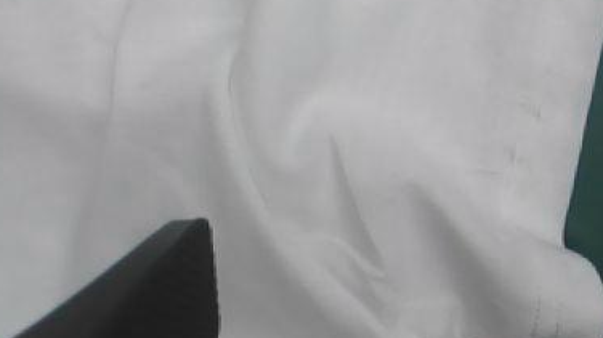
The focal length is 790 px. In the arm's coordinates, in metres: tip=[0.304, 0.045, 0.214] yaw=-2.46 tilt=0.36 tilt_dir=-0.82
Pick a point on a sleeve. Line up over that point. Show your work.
Sleeve: at (558, 40)
Going straight down, the gripper lands at: (425, 166)
Offset right in the picture: about 0.043 m
Offset up in the picture: about 0.041 m
Picture right, in the arm's axes = (cos(yaw), sin(yaw)) = (cos(-2.46), sin(-2.46)) = (-0.777, -0.630)
Picture up, in the arm's axes = (-sin(yaw), cos(yaw)) = (0.630, -0.777)
Move = offset right * picture right + offset up * picture up = 0.043 * (-0.777, -0.630) + 0.041 * (0.630, -0.777) = (-0.008, -0.059) m
New position = tip + move = (0.304, 0.045) + (-0.008, -0.059) = (0.296, -0.014) m
Distance to move = sqrt((-0.008)^2 + (-0.059)^2) = 0.060 m
Lined up before moving (within 0.02 m)? 0.060 >= 0.02, so no
